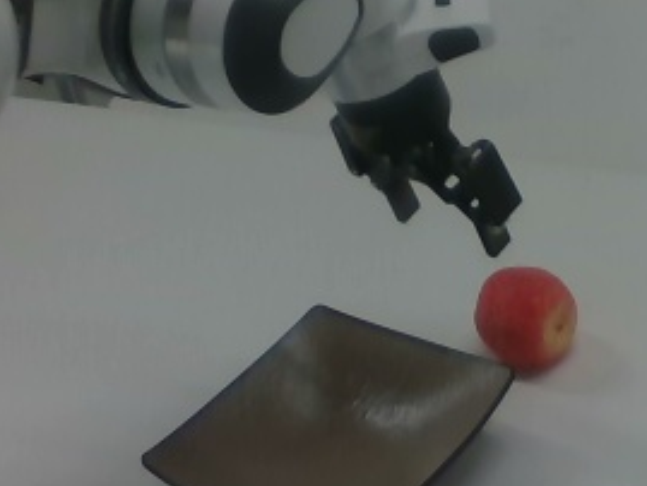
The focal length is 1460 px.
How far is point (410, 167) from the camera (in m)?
1.009
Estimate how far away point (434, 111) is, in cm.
97.8
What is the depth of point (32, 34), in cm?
82.6
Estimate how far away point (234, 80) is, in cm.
82.1
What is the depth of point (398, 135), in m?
0.973
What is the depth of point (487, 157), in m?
0.982
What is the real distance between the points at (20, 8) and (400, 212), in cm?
37.0
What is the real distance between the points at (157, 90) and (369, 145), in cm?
17.0
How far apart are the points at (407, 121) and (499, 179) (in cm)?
7.7
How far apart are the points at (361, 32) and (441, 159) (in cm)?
12.3
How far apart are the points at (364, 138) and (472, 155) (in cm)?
7.4
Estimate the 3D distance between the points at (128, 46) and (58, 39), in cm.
4.0
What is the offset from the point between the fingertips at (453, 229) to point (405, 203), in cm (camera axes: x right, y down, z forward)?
-3.6, -2.0, 1.8
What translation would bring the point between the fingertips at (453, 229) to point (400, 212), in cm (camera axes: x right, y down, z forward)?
-4.0, -1.3, 1.7
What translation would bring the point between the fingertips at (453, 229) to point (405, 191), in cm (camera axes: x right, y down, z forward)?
-3.6, -2.9, 1.5
